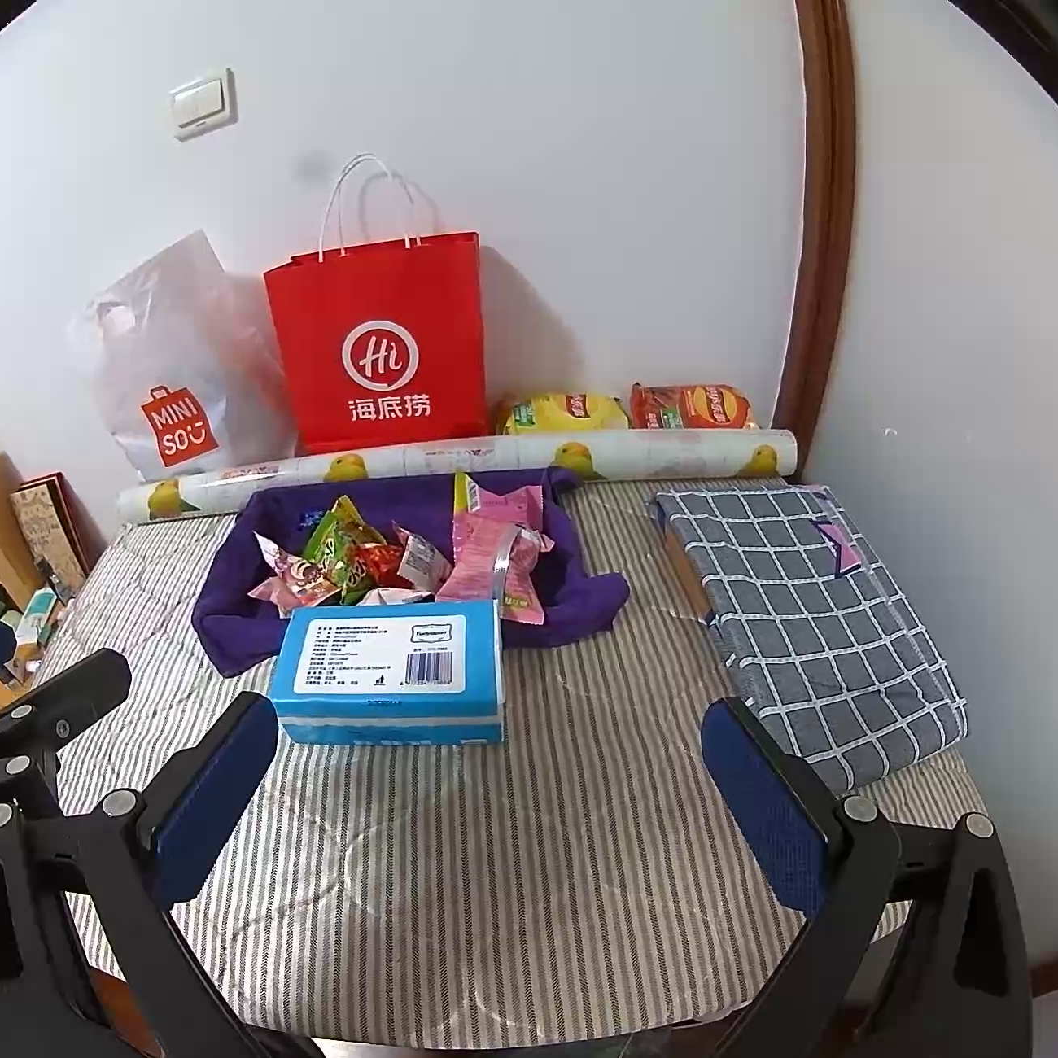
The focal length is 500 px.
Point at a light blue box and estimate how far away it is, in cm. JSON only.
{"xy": [414, 674], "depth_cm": 31.4}
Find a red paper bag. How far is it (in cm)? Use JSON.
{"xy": [378, 325], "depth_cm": 48.2}
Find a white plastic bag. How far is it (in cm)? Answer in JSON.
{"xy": [179, 361], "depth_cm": 44.8}
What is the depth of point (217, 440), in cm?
52.4
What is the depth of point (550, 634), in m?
0.389
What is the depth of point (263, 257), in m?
0.508
